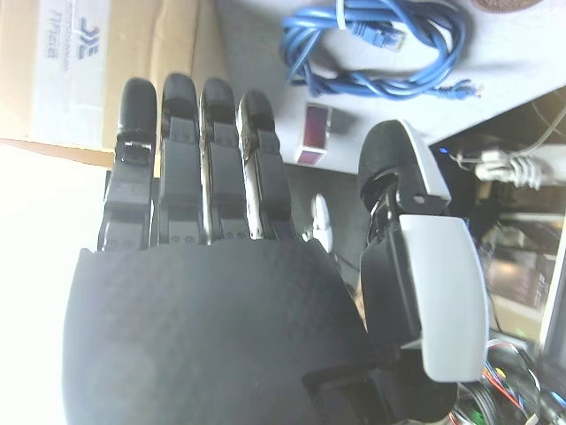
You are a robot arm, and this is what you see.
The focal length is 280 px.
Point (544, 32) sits 18 cm from the camera.
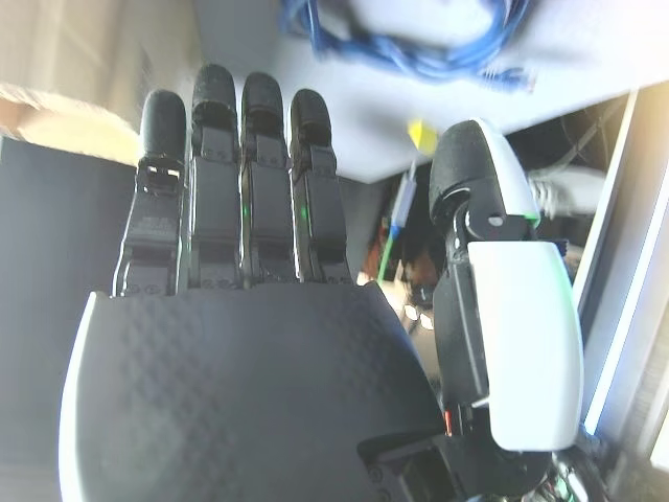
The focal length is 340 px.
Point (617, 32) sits 18 cm from the camera.
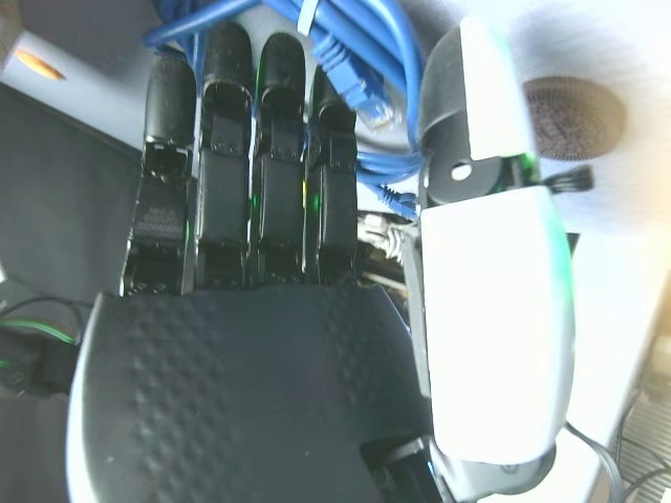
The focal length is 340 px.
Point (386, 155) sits 18 cm from the camera.
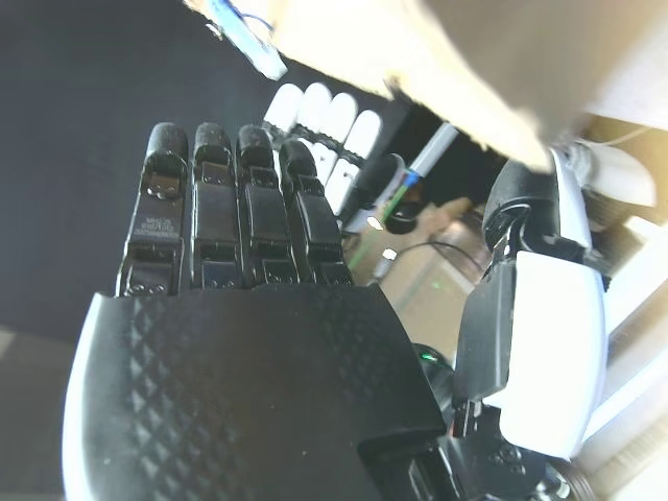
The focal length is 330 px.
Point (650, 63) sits 20 cm from the camera.
